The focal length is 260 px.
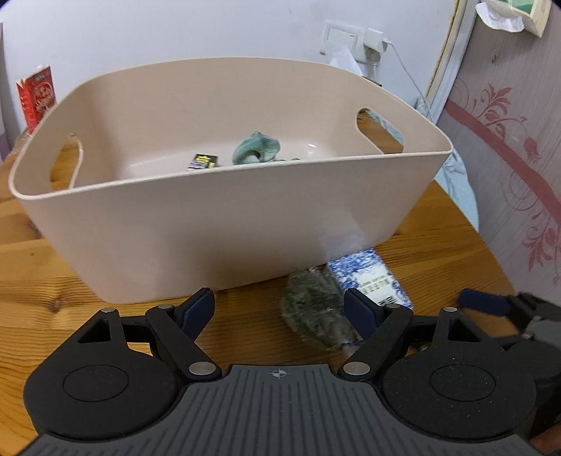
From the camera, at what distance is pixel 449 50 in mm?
508

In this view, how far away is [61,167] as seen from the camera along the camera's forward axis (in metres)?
0.253

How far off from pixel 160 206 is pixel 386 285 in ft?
0.543

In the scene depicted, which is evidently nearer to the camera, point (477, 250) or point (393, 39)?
point (477, 250)

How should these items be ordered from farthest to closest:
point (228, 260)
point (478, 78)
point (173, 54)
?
point (478, 78) → point (173, 54) → point (228, 260)

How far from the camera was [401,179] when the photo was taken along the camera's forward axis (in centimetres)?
14.1

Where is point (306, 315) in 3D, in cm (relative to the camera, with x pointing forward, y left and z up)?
(15.0, -1.6, -5.2)

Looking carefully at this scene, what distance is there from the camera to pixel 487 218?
1.798ft

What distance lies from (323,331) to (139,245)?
0.365 feet

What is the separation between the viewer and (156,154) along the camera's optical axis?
0.886 feet

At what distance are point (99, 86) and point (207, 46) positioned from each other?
0.358 metres

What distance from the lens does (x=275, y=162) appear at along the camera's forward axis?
0.097 m

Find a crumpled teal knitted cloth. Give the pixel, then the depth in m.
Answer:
(256, 152), 0.232 m

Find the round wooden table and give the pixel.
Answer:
(42, 242)

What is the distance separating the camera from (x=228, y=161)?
285mm

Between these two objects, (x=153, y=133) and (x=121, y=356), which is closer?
(x=121, y=356)

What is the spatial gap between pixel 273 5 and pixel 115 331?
60.2 cm

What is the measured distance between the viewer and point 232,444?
0.037 m

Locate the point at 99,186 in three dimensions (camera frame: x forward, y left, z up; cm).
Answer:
(7.6, 6.4, 1.5)
